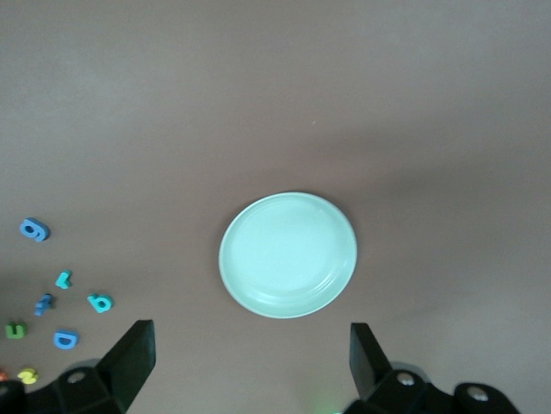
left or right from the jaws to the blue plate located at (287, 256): right
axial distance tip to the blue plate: 13 in
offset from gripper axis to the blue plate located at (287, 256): right 1 in; down 2 in
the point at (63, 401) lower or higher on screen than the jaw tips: lower
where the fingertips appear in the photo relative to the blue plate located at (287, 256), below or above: below
